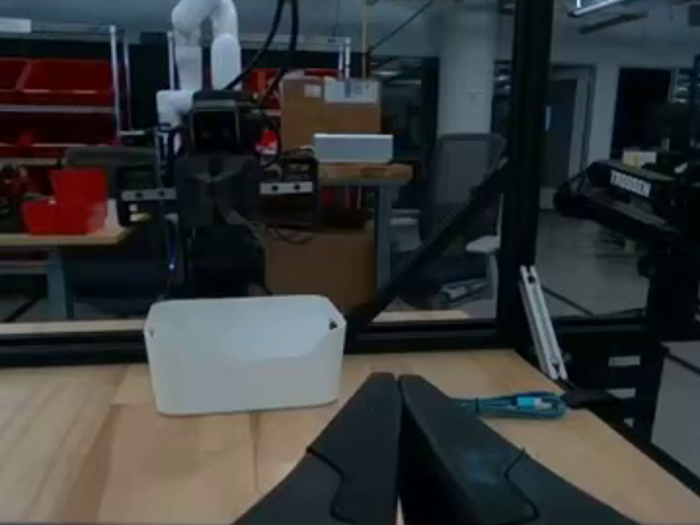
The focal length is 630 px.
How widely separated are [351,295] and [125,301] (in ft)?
3.32

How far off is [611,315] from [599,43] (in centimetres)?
482.4

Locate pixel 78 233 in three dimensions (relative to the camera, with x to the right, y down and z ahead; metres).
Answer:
(-0.895, -0.095, 2.080)

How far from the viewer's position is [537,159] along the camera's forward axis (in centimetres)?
78.0

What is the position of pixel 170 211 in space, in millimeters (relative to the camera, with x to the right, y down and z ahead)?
(-165, -46, 583)

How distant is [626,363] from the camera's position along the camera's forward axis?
84.1 cm

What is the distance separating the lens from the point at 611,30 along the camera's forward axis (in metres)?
5.08

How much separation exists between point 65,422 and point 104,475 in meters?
0.12

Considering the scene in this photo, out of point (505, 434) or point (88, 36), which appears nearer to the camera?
point (505, 434)

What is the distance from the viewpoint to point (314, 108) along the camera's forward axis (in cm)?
262.7

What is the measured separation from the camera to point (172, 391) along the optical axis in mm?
598

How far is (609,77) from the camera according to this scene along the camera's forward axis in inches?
200.72

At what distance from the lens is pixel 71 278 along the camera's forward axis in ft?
8.63

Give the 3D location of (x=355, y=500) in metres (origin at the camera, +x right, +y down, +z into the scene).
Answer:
(0.001, 0.024, 0.062)

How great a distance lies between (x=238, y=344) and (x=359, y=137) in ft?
5.67

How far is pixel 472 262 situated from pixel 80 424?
7.856 feet

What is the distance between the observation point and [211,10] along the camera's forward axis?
2.18 m

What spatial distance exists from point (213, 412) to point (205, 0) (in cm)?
189.4

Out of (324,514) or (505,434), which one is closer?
(324,514)

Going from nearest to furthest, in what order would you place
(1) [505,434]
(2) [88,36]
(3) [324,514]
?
1. (3) [324,514]
2. (1) [505,434]
3. (2) [88,36]

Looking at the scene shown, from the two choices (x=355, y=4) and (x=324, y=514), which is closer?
(x=324, y=514)

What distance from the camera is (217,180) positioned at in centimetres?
54.0

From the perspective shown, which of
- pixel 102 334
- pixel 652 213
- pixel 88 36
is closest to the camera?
pixel 102 334
